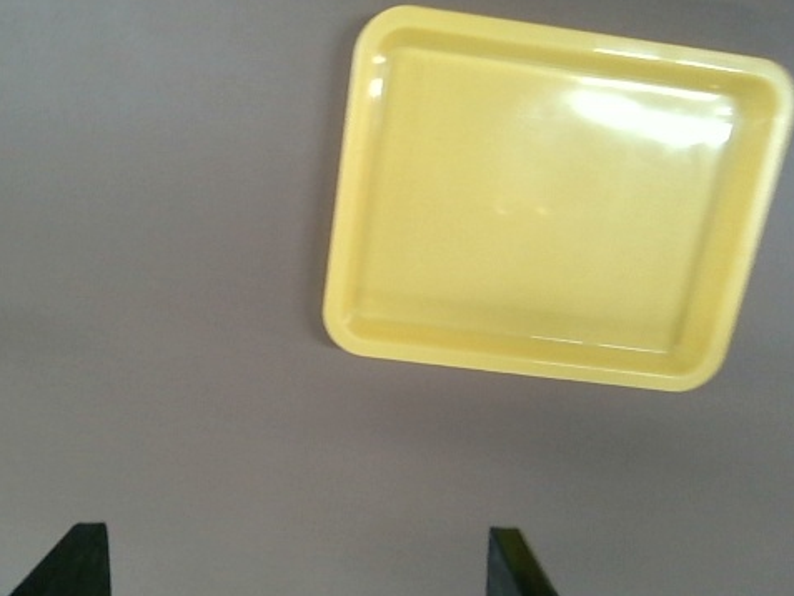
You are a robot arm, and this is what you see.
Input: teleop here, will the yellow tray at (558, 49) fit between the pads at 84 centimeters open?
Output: yep
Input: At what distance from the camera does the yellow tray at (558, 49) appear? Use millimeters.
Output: approx. 469 millimeters
